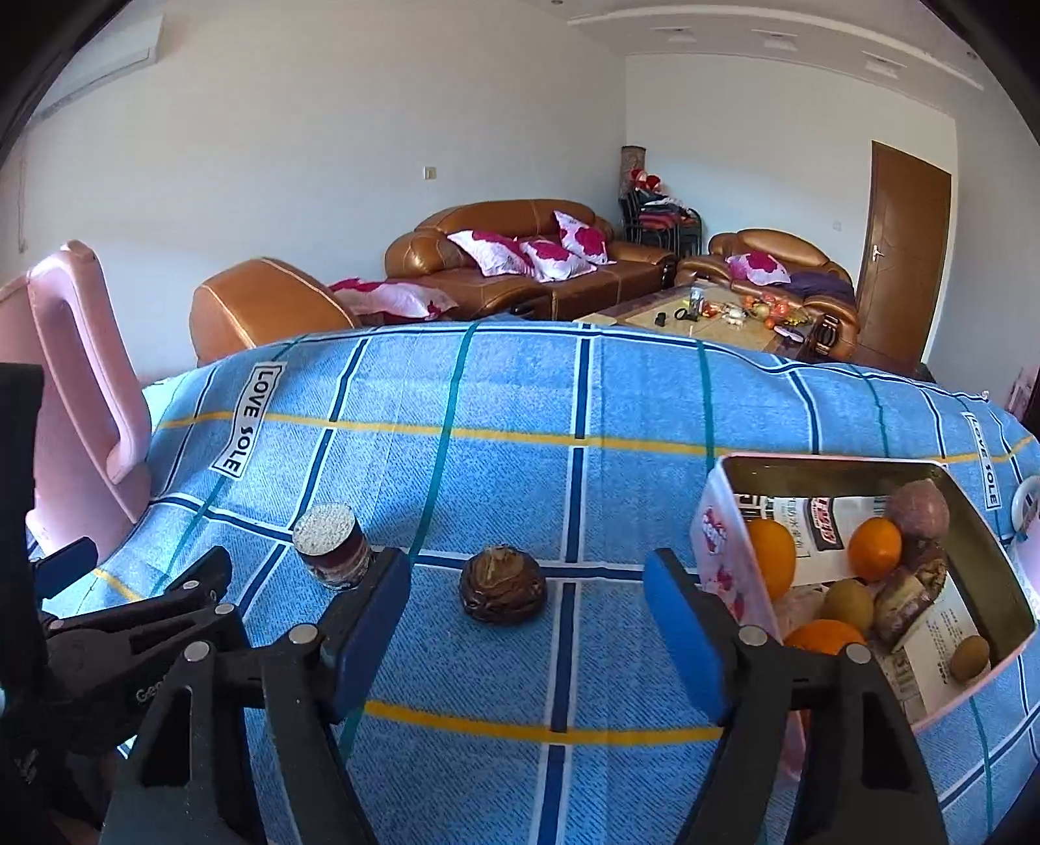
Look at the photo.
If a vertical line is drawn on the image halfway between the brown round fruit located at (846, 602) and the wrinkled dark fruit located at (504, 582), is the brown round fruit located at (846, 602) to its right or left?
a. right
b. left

a

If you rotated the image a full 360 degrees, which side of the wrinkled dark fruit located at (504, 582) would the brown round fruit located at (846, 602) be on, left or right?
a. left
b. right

b

